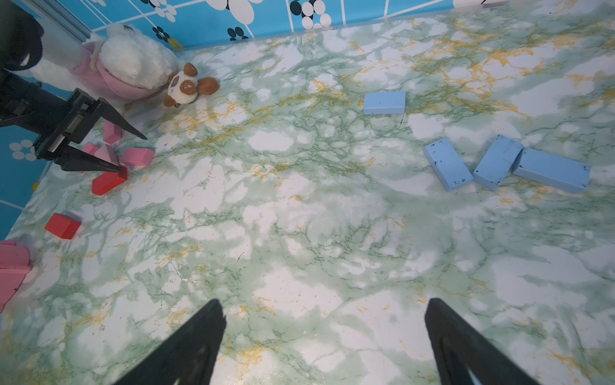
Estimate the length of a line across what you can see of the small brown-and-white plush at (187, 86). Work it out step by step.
Real size ~ 6.2 cm
Edge pixels: (182, 71), (193, 100)
Apparent size = sqrt((193 - 182)**2 + (100 - 71)**2) = 31 px
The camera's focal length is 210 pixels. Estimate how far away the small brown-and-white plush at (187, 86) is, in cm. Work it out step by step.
Depth = focal length * real size / apparent size = 210 * 6.2 / 31 = 42.0 cm
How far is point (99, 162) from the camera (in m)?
0.367
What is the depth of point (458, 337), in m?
0.068
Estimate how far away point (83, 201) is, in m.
0.409
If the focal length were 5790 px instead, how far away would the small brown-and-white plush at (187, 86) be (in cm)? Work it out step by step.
Depth = focal length * real size / apparent size = 5790 * 6.2 / 31 = 1158.0 cm
